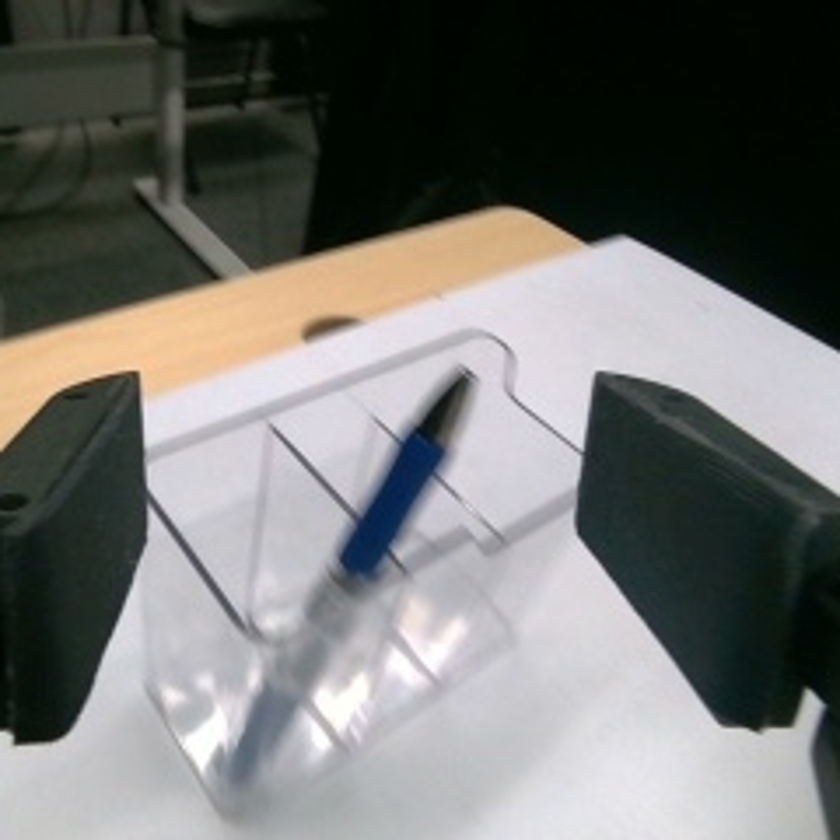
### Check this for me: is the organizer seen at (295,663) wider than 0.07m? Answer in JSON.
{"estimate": true}

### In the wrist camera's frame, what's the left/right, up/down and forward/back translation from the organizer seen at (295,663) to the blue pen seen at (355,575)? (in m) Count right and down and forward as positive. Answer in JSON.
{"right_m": 0.013, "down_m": -0.021, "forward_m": -0.004}

